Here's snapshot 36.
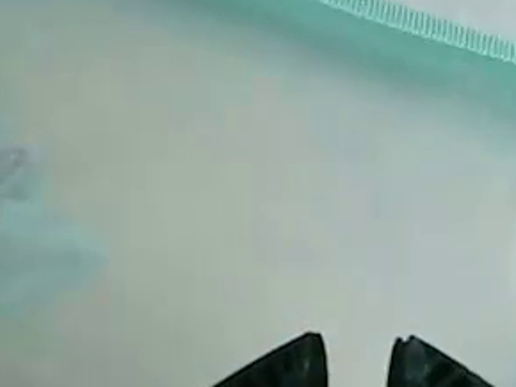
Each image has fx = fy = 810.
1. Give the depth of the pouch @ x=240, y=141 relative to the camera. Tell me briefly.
Estimated at 22.2 cm.
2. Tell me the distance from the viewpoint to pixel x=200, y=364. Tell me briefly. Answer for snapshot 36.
Pixel x=200, y=364 sits about 20.0 cm away.
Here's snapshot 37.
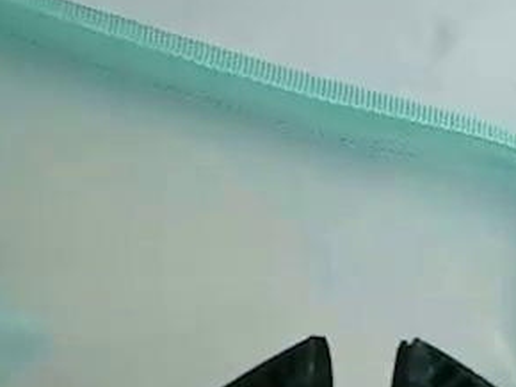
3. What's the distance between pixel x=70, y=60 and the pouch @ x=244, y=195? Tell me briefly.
Straight line: 6.6 cm.
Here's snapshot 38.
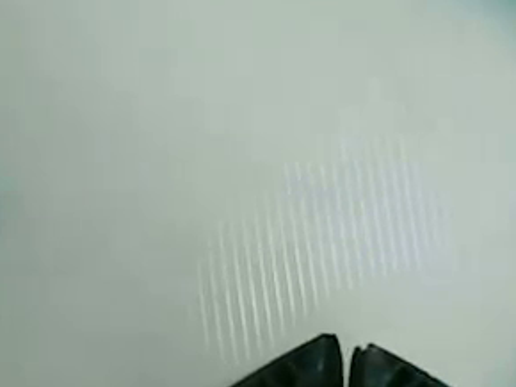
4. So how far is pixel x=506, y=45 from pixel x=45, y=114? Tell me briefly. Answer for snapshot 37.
13.9 cm
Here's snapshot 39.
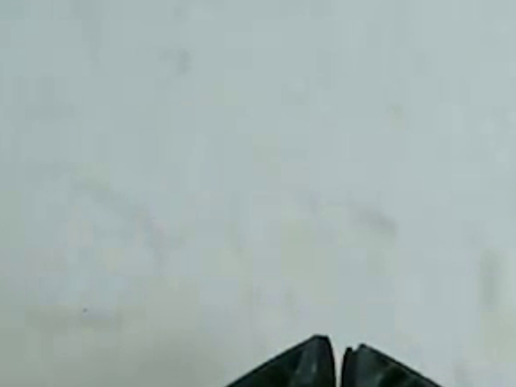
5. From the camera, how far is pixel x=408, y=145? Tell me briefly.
About 20.1 cm from the camera.
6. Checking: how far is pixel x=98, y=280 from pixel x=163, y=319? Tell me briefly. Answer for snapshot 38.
1.4 cm
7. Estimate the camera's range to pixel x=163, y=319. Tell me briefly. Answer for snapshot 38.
Roughly 15.1 cm.
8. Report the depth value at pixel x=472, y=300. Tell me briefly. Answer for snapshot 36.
Looks like 20.5 cm.
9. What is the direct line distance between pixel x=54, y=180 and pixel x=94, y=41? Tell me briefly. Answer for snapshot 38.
I'd say 2.7 cm.
